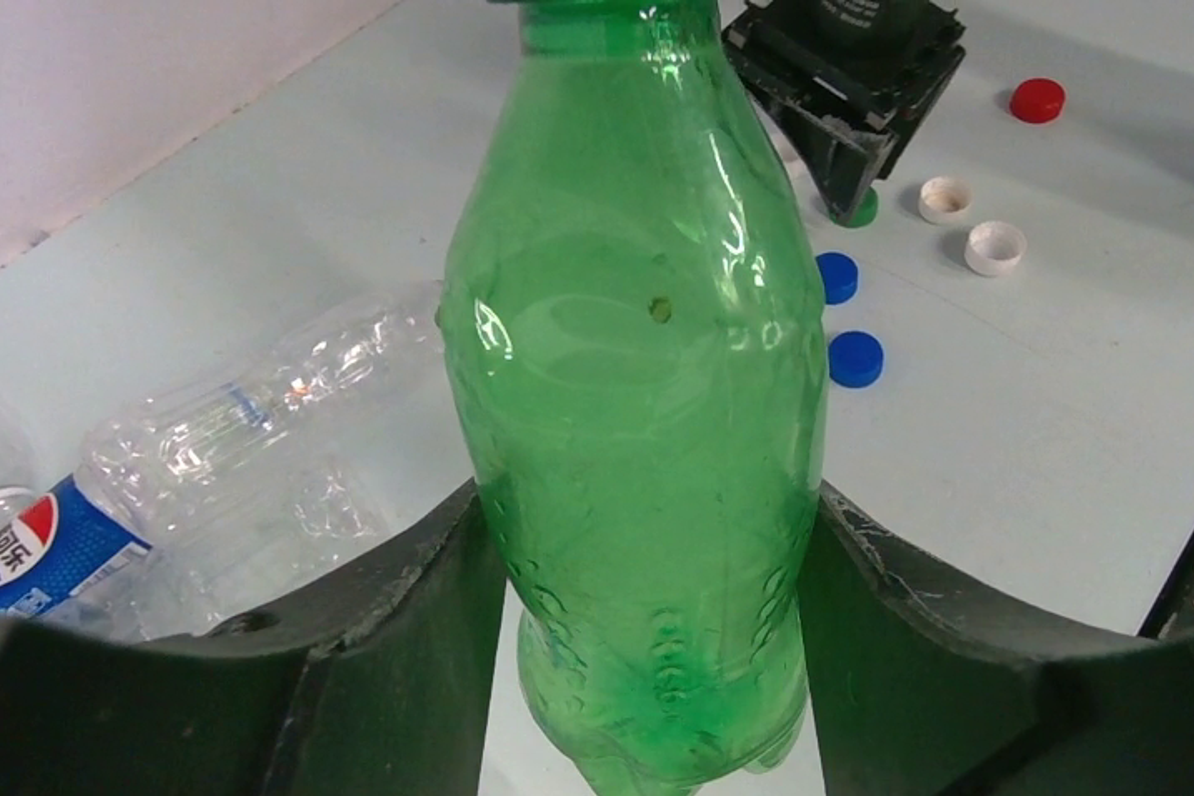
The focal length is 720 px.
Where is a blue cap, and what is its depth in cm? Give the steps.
Location: (856, 350)
Endpoints: (856, 332), (856, 387)
Size in the image = 387 − 332 = 55 px
Physical size ≈ 3.1 cm
Distance = focal length × physical size ÷ size in the image = 720 × 3.1 ÷ 55 = 40.6 cm
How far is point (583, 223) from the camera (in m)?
0.086
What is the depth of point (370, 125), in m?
0.551
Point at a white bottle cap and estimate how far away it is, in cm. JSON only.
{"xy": [993, 240], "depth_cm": 41.7}
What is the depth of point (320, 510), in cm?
37.6
